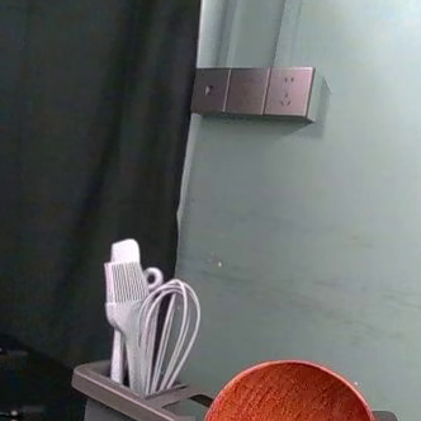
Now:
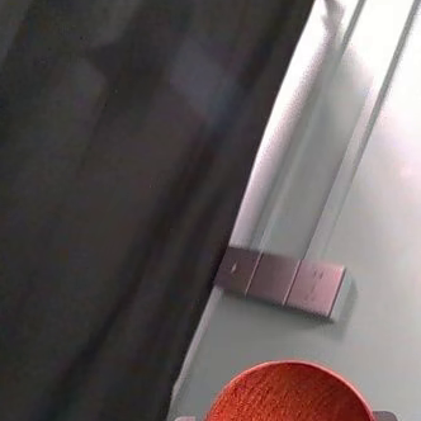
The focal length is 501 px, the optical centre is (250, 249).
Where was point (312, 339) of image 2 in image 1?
[294, 142]
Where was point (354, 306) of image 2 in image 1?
[328, 102]
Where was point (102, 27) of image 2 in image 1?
out of view
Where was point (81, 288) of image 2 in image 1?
[68, 138]
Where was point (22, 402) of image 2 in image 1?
[47, 251]
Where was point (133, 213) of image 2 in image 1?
[96, 53]
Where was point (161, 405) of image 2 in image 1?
[170, 232]
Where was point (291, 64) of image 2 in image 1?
out of view
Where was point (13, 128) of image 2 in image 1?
out of view
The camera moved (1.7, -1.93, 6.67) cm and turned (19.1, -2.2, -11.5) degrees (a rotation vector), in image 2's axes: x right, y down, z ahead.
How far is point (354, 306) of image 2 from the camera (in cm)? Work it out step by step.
Match in image 1: (328, 102)
Lens distortion: small
Without the rotation = (328, 102) rotated by (-19.1, 2.2, 11.5) degrees = (355, 291)
Disparity in y = 291 - 306 = -15 px
Pixels from centre = 291 - 249 = 42 px
Depth = (focal length * move down - pixels from centre * move ahead) / disparity = (501 * (-1.93) - 42 * 6.67) / (-15) = (-966.93 - 280.14) / (-15) = -1247.07 / (-15) = 83.1 cm
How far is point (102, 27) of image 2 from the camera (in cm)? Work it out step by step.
Match in image 1: out of view, so can't triangulate
Estimated depth ~ 82.9 cm
